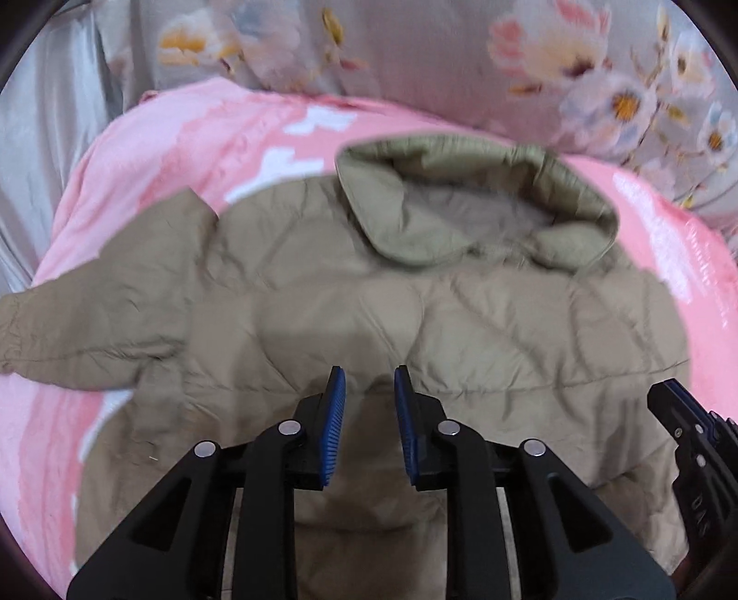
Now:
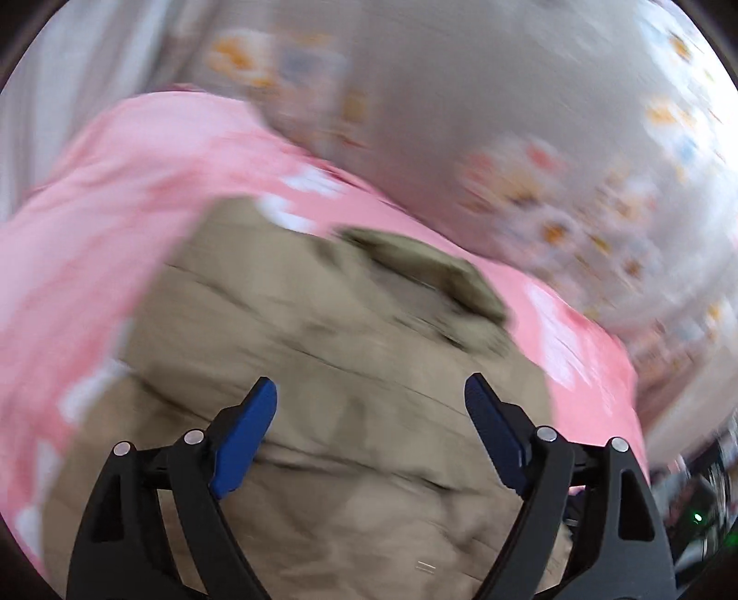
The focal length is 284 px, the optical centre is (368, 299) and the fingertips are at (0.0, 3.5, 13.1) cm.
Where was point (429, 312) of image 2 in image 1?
[508, 231]
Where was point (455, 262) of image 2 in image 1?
[519, 147]
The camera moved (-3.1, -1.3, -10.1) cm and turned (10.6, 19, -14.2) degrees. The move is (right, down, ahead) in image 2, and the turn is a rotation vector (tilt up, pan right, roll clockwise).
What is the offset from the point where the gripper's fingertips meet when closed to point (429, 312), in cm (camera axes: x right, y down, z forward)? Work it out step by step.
Same point in image 1: (508, 231)
Lens distortion: too large to triangulate
Estimated depth ~ 36.7 cm
Right of the camera = (x - centre x) * depth / focal length = (429 - 368) * 36.7 / 284 = 7.9 cm
Down from the camera = (y - centre y) * depth / focal length = (312 - 299) * 36.7 / 284 = 1.7 cm
Offset = (right, down, depth) - fingertips = (7.9, 1.7, 36.7) - (0.0, 3.5, 13.1) = (7.9, -1.8, 23.6) cm
Between the fingers? no
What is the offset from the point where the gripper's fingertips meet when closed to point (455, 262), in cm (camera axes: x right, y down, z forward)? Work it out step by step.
Same point in image 1: (519, 147)
Lens distortion: too large to triangulate
Estimated depth ~ 35.5 cm
Right of the camera ~ 11.3 cm
Down from the camera ~ -4.9 cm
Offset = (right, down, depth) - fingertips = (11.3, -4.9, 35.5) - (0.0, 3.5, 13.1) = (11.3, -8.4, 22.4) cm
Between the fingers? no
